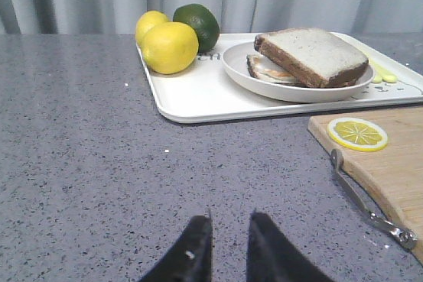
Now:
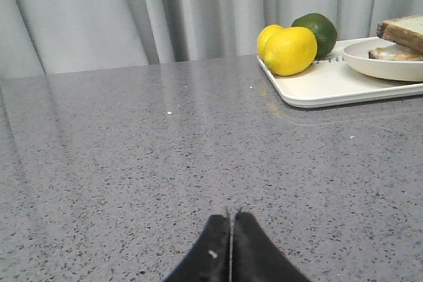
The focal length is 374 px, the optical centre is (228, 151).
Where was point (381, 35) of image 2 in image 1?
[258, 49]
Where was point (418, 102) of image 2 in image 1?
[284, 124]
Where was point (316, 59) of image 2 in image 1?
[198, 54]
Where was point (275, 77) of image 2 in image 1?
[154, 76]
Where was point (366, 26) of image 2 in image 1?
[249, 20]
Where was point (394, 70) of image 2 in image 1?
[266, 90]
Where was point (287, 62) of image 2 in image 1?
[166, 62]
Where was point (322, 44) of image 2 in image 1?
[204, 41]
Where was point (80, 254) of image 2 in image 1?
out of view
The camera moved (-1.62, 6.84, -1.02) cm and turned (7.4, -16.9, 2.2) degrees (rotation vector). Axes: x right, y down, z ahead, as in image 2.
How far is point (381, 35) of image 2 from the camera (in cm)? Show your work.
Same point in image 1: (258, 49)
Lens distortion: small
Without the rotation = (258, 49) rotated by (-7.4, 16.9, -2.2) degrees = (369, 91)
Shift in y = 91 - 35 = 56 px
Pixels from centre = 91 - 151 = -60 px
Depth = (focal length × move down - pixels from centre × move ahead) / shift = (374 × 6.84 - (-60) × (-1.02)) / 56 = (2558.16 - 61.2) / 56 = 2496.96 / 56 = 44.6 cm
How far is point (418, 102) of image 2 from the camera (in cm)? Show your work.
Same point in image 1: (284, 124)
Lens distortion: small
Without the rotation = (284, 124) rotated by (-7.4, 16.9, -2.2) degrees = (405, 168)
Shift in y = 168 - 102 = 66 px
Pixels from centre = 168 - 151 = 17 px
Depth = (focal length × move down - pixels from centre × move ahead) / shift = (374 × 6.84 - 17 × (-1.02)) / 66 = (2558.16 - (-17.34)) / 66 = 2575.5 / 66 = 39.0 cm
